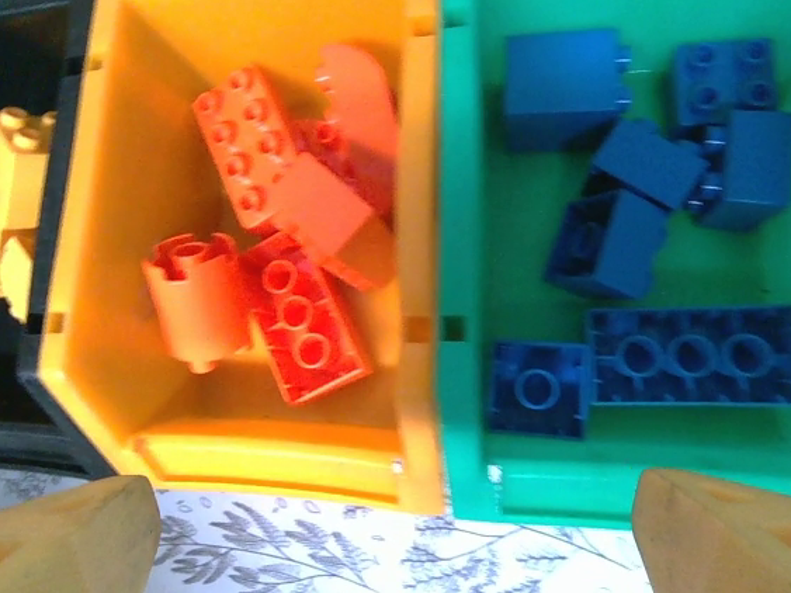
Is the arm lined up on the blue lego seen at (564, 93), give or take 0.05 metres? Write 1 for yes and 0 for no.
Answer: 0
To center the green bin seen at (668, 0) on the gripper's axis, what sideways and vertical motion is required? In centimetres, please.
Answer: right: 8.5 centimetres, then up: 8.1 centimetres
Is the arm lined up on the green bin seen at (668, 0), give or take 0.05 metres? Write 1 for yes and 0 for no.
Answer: 0
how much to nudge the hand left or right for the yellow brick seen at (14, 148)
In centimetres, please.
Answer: left: 15.1 centimetres
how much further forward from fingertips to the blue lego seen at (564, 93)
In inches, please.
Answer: approximately 5.0 inches
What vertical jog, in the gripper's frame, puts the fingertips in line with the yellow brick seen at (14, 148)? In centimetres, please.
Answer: up: 3.1 centimetres
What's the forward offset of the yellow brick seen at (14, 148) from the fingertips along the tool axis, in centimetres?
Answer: approximately 15.3 centimetres
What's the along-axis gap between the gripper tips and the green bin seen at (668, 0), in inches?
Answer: approximately 4.6 inches
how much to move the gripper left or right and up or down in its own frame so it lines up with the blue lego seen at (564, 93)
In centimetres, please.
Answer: right: 6.0 centimetres, then up: 5.3 centimetres
